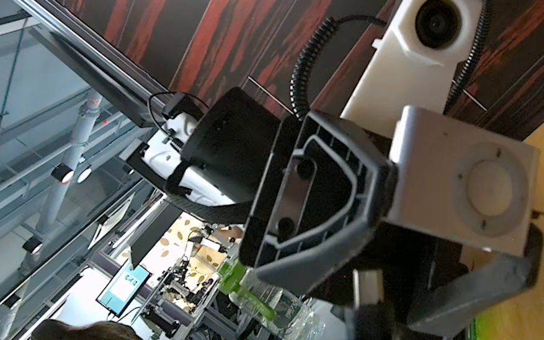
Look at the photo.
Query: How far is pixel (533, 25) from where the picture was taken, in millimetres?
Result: roughly 511 millimetres
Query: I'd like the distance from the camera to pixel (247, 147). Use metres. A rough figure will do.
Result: roughly 0.24 metres
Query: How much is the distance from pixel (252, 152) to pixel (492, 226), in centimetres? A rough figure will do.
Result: roughly 15 centimetres
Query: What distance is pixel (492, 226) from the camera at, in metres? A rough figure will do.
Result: roughly 0.10 metres
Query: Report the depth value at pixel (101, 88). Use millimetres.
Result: roughly 826 millimetres
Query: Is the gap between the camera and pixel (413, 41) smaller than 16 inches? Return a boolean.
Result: true
